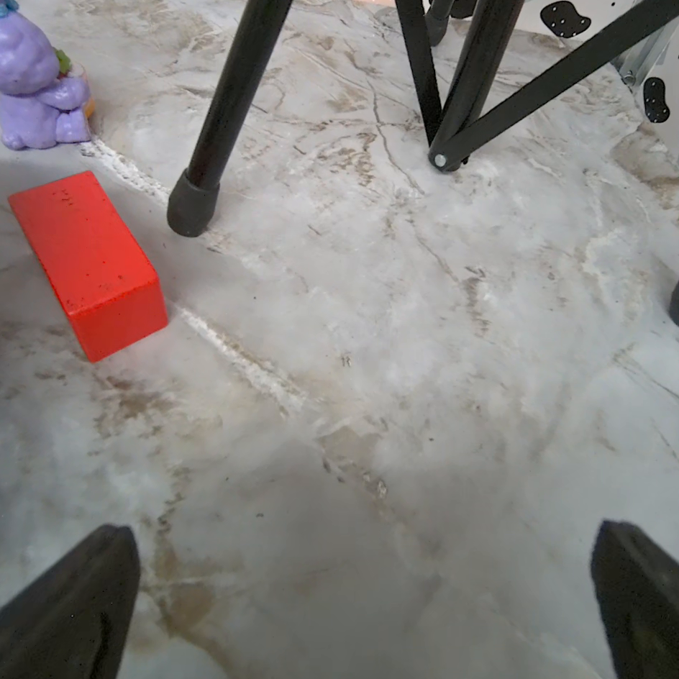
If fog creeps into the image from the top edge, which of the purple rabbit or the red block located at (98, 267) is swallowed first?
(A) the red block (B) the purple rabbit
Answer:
(B)
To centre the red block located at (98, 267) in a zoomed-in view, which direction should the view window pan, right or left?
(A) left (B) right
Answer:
(A)
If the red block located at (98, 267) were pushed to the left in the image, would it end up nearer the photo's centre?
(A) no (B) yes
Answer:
(A)
